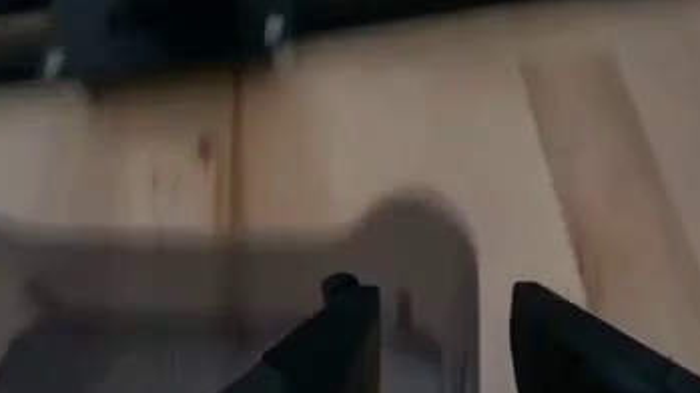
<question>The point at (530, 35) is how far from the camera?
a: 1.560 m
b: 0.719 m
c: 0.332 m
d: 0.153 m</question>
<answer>c: 0.332 m</answer>
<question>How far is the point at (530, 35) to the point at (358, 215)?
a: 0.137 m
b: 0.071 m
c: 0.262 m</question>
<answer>a: 0.137 m</answer>
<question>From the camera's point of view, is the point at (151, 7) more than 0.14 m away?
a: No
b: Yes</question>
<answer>b: Yes</answer>
